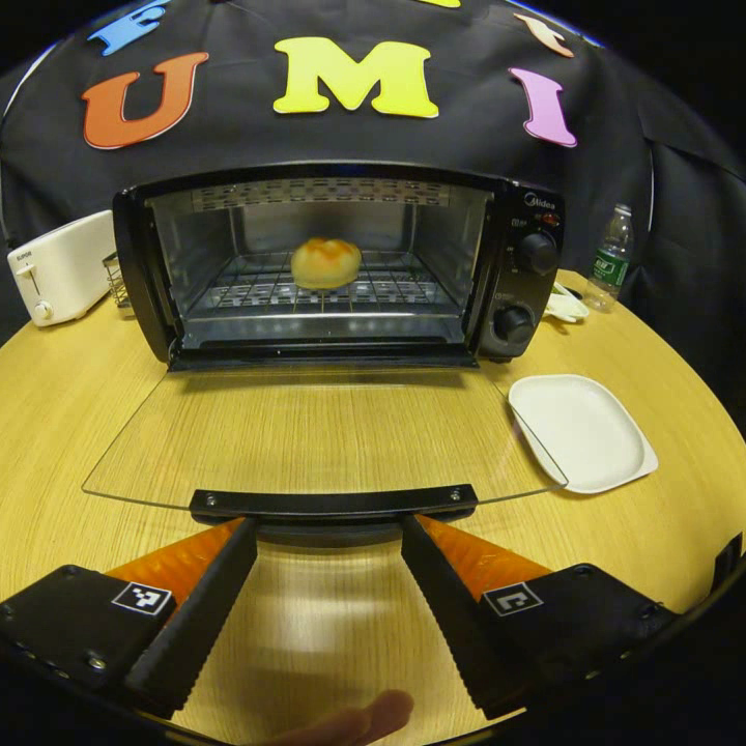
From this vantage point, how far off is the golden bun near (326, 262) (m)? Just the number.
0.27

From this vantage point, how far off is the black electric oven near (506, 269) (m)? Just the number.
0.20

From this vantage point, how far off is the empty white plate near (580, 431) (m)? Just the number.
0.21

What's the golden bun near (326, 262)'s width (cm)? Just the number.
6

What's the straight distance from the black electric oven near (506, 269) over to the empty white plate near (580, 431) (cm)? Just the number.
15

